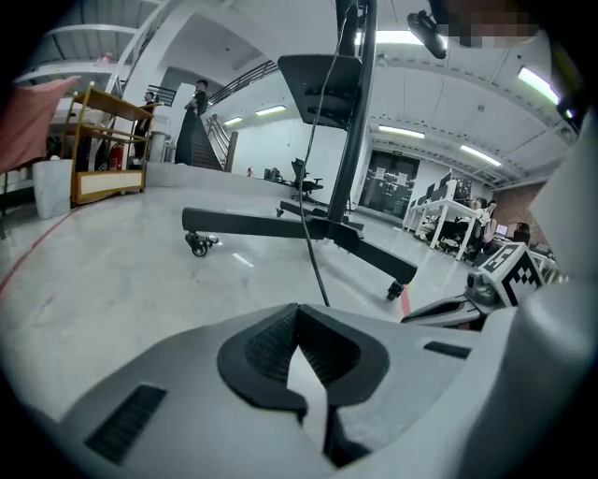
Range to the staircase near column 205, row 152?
About 3316 mm.
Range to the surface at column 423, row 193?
About 3885 mm.
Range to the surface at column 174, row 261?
About 272 mm.
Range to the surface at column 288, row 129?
About 3760 mm.
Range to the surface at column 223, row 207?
About 907 mm.
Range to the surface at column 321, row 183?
About 3320 mm.
